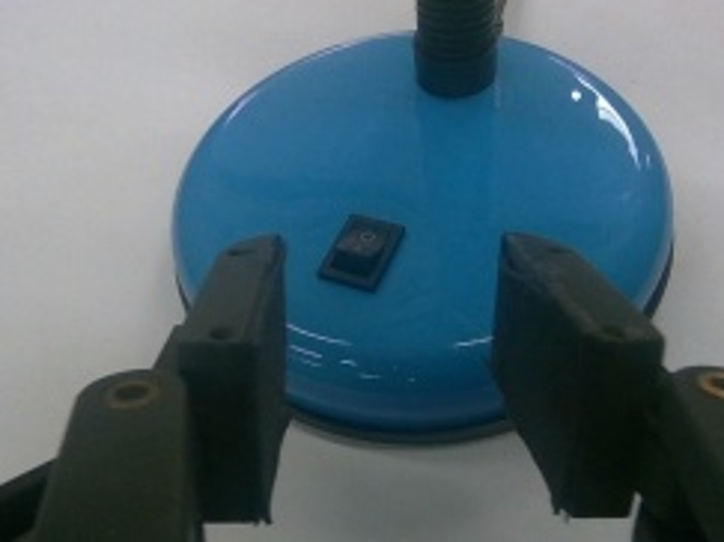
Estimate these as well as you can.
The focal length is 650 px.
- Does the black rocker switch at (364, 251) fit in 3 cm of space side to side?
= Yep
